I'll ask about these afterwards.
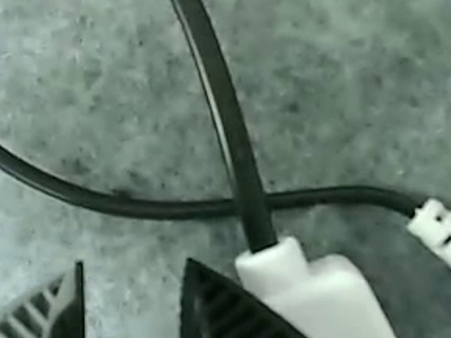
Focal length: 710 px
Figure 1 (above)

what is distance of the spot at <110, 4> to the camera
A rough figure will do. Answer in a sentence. The spot at <110, 4> has a depth from the camera of 13 centimetres.
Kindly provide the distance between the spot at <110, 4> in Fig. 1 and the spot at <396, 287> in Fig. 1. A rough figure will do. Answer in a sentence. The distance separating the spot at <110, 4> in Fig. 1 and the spot at <396, 287> in Fig. 1 is roughly 7 centimetres.
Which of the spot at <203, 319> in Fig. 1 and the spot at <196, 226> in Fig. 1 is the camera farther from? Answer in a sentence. Between the spot at <203, 319> in Fig. 1 and the spot at <196, 226> in Fig. 1, the one lying at greater depth is the spot at <196, 226> in Fig. 1.
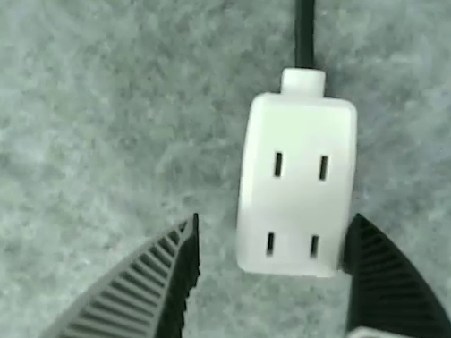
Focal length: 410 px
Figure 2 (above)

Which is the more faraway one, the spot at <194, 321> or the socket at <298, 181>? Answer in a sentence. Of the spot at <194, 321> and the socket at <298, 181>, the one farther from the camera is the spot at <194, 321>.
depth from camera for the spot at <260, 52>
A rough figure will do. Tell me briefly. The camera depth at the spot at <260, 52> is 11 centimetres.
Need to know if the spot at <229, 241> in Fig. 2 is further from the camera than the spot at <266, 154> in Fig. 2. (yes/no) Yes
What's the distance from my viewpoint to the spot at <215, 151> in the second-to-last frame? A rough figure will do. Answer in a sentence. The z-distance from the camera to the spot at <215, 151> in the second-to-last frame is 13 centimetres.
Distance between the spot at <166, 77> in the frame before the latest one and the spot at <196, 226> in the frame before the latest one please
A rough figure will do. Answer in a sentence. The spot at <166, 77> in the frame before the latest one and the spot at <196, 226> in the frame before the latest one sit about 3 centimetres from each other.
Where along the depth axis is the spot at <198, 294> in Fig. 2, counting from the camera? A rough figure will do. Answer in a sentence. The z-distance from the camera to the spot at <198, 294> in Fig. 2 is 13 centimetres.
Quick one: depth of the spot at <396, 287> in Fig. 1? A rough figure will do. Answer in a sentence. The distance from the camera to the spot at <396, 287> in Fig. 1 is 13 centimetres.
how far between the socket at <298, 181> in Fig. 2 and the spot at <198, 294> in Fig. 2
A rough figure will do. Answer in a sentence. distance from the socket at <298, 181> in Fig. 2 to the spot at <198, 294> in Fig. 2 is roughly 5 centimetres
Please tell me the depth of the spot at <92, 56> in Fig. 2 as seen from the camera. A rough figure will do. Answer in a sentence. Looking through the camera, the spot at <92, 56> in Fig. 2 is about 11 centimetres away.
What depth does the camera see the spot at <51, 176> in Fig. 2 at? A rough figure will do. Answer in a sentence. The camera depth at the spot at <51, 176> in Fig. 2 is 12 centimetres.
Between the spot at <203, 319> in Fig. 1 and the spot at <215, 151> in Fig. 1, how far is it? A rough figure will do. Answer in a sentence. The distance of the spot at <215, 151> in Fig. 1 from the spot at <203, 319> in Fig. 1 is about 3 centimetres.
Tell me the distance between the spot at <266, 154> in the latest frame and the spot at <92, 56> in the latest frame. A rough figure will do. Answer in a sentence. A string stretched from the spot at <266, 154> in the latest frame to the spot at <92, 56> in the latest frame would measure 5 centimetres.
